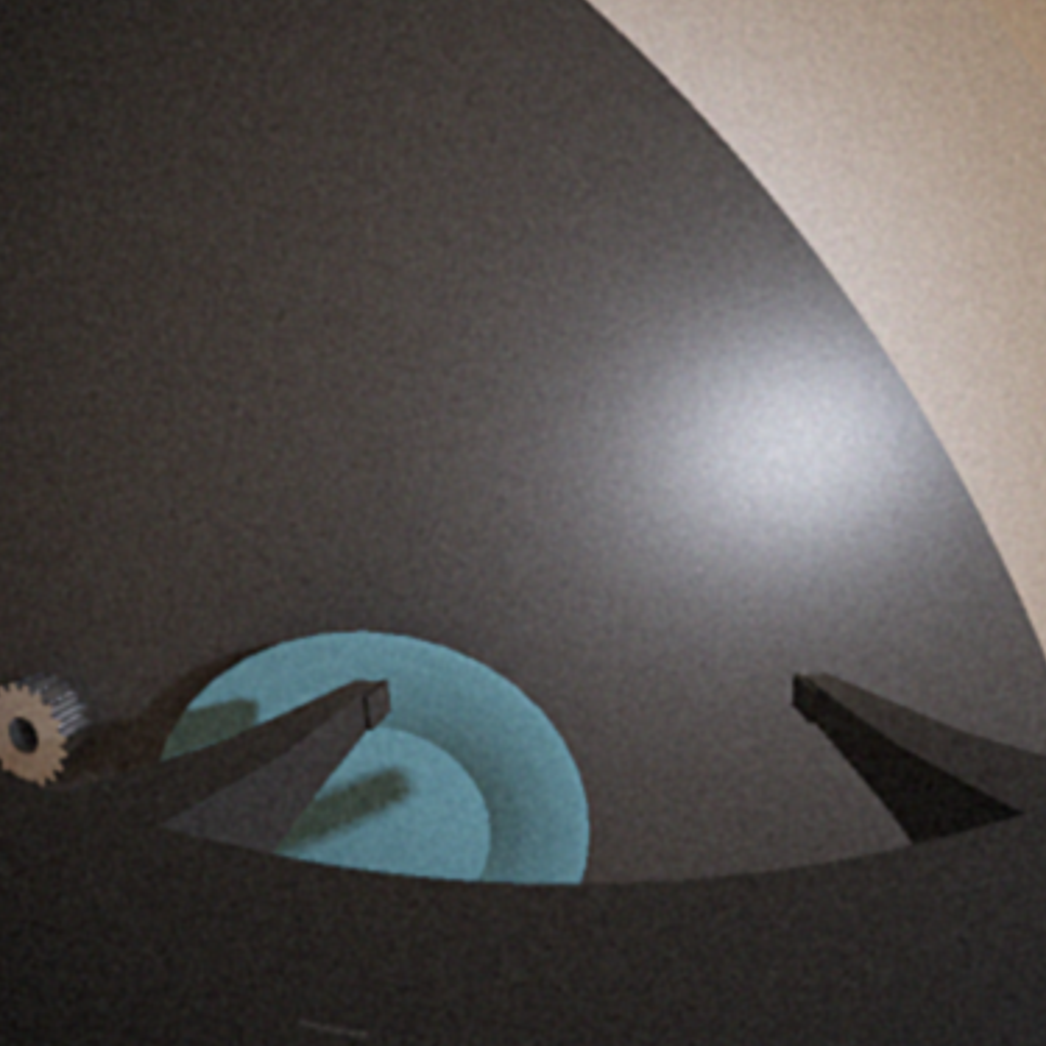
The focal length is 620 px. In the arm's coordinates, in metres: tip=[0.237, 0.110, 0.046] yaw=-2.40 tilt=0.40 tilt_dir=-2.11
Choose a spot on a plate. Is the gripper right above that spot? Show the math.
Plate: pixel (422, 768)
Going straight down, the gripper lands at: (524, 662)
Offset right in the image ≈ -0.037 m
Offset up in the image ≈ -0.034 m
Image right, in the arm's axes = (cos(yaw), sin(yaw)) = (cos(-2.40), sin(-2.40)) = (-0.737, -0.675)
Image up, in the arm's axes = (-sin(yaw), cos(yaw)) = (0.675, -0.737)
Move = offset right · image right + offset up · image up = -0.037 · (-0.737, -0.675) + (-0.034) · (0.675, -0.737) = (0.004, 0.050) m
New position = tip + move = (0.237, 0.110) + (0.004, 0.050) = (0.241, 0.160) m
Length of the move = √(0.004² + 0.050²) = 0.050 m
Lined up (within 0.02 m)? 0.050 ≥ 0.02, so no
